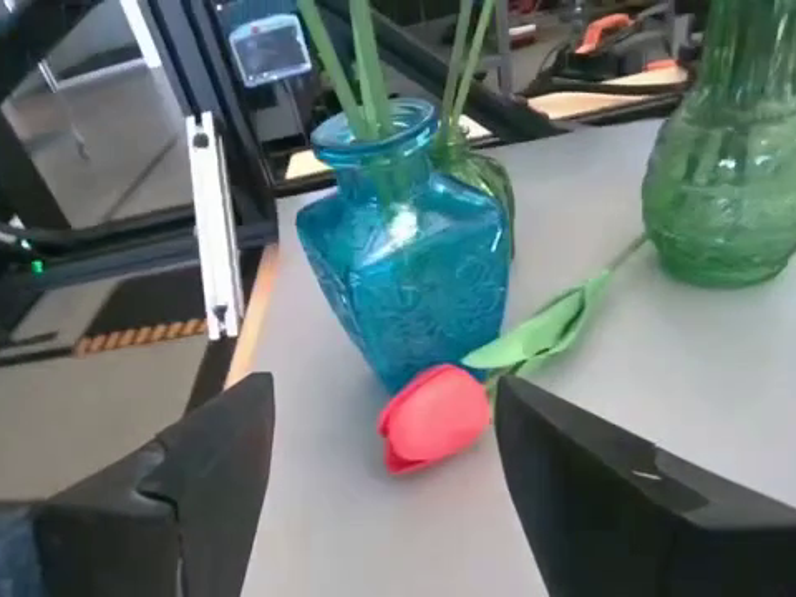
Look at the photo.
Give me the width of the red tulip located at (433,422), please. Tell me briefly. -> Width-wise, the red tulip located at (433,422) comes in at 1.7 in.
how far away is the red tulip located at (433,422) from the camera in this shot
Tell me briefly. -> Looking through the camera, the red tulip located at (433,422) is about 8.0 in away.
